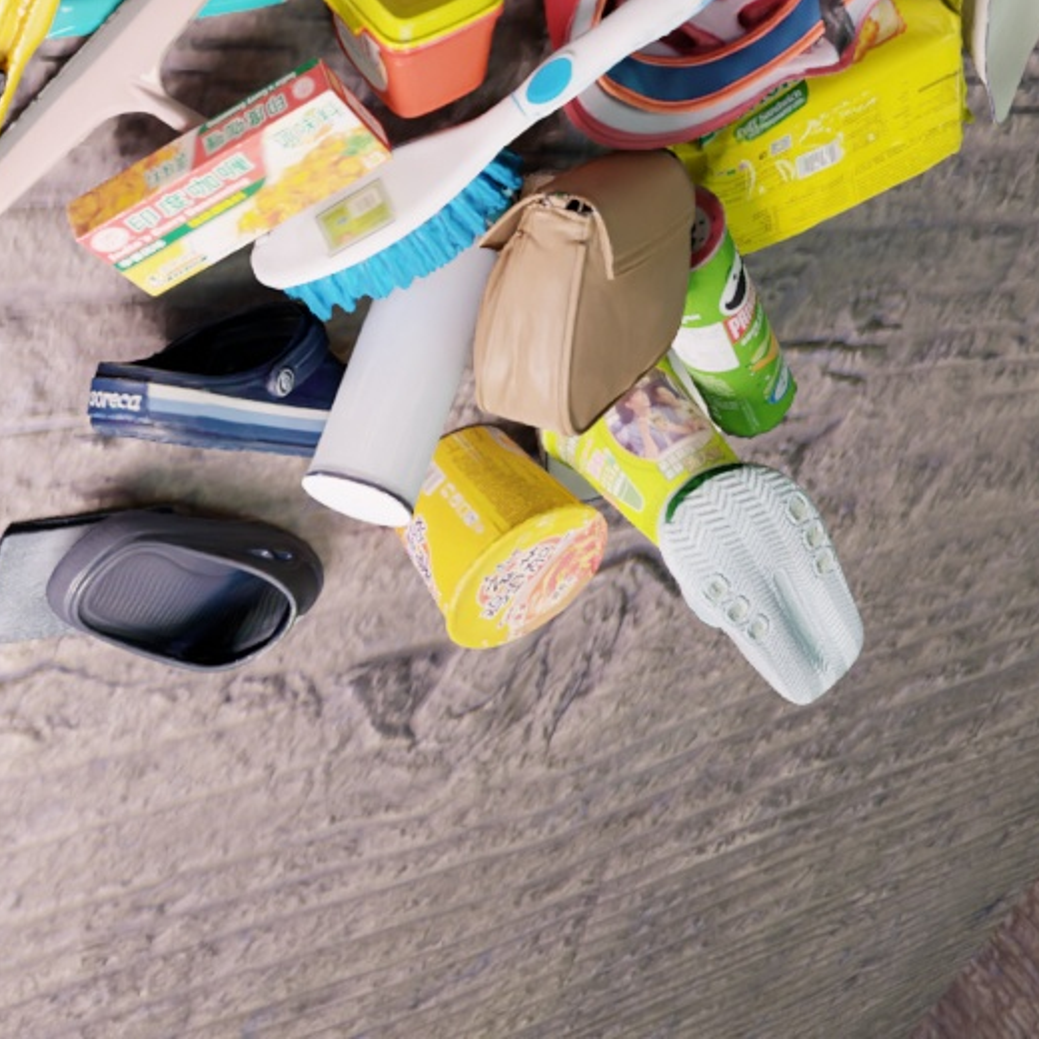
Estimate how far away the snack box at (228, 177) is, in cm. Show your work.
Edge pixels: (100, 259), (364, 105)
Actual size across the view ≈ 16.0 cm
Apparent size = √((364 − 100)² + (259 − 105)²) = 306 px
Focal length ≈ 1830 px
Distance from the camera = focal length × actual size ÷ apparent size = 1830 × 16.0 ÷ 306 = 95.7 cm
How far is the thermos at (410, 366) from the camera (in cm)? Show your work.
Edge pixels: (472, 238), (363, 522)
Actual size across the view ≈ 18.0 cm
Apparent size = √((472 − 363)² + (522 − 238)²) = 304 px
Distance from the camera = focal length × actual size ÷ apparent size = 1830 × 18.0 ÷ 304 = 108.4 cm
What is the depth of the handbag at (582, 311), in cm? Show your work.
Edge pixels: (582, 163), (582, 433)
Actual size across the view ≈ 15.7 cm
Apparent size = 433 − 163 = 270 px
Distance from the camera = focal length × actual size ÷ apparent size = 1830 × 15.7 ÷ 270 = 106.4 cm
